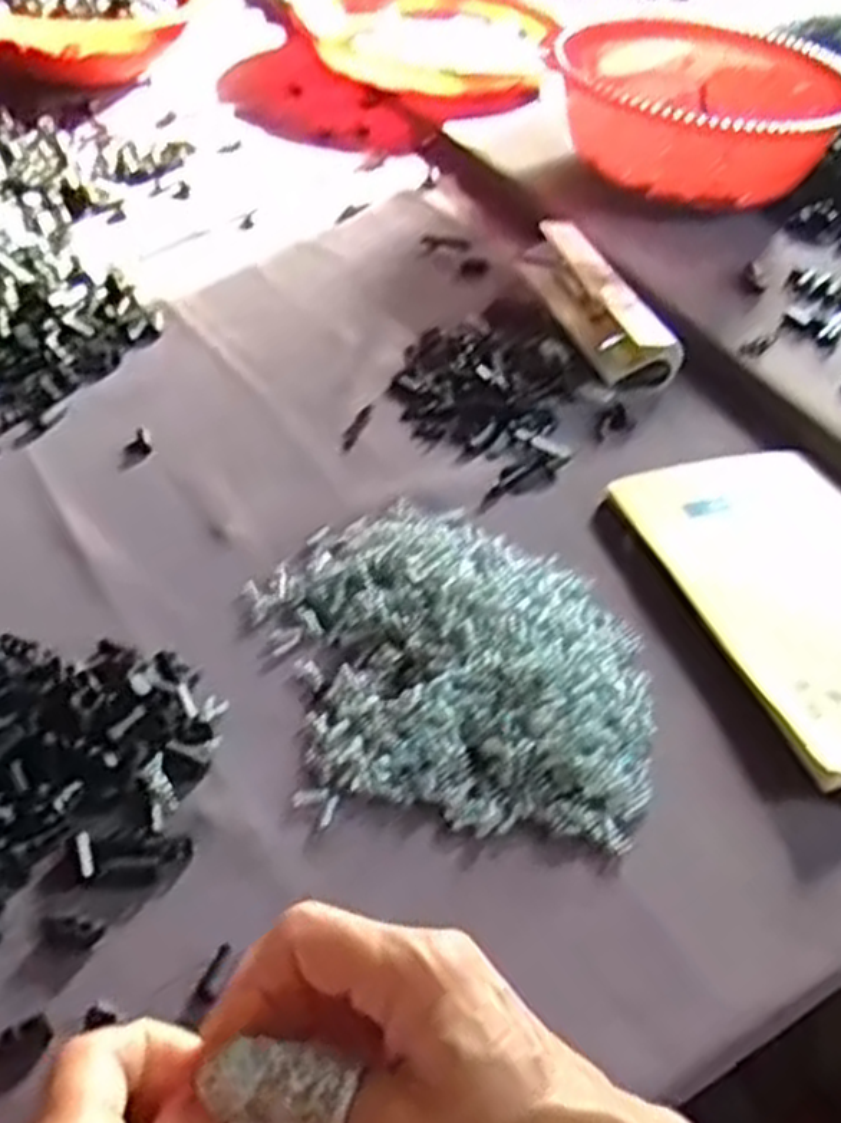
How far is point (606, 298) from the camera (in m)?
0.691
